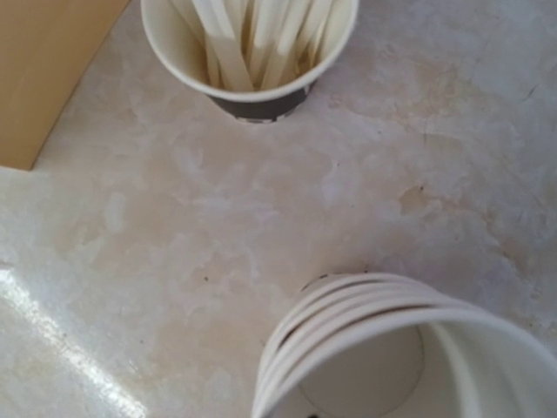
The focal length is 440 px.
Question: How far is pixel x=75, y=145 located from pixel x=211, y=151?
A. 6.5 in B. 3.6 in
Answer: B.

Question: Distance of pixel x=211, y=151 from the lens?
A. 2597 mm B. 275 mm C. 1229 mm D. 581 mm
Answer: B.

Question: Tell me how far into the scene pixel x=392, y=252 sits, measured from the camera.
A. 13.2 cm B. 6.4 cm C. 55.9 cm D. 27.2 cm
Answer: D.

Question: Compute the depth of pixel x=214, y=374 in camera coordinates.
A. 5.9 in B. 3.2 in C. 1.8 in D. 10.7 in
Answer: D.

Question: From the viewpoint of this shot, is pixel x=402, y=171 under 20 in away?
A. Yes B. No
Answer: A.

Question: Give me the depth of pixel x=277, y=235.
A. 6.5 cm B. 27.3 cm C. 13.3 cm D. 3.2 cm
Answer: B.

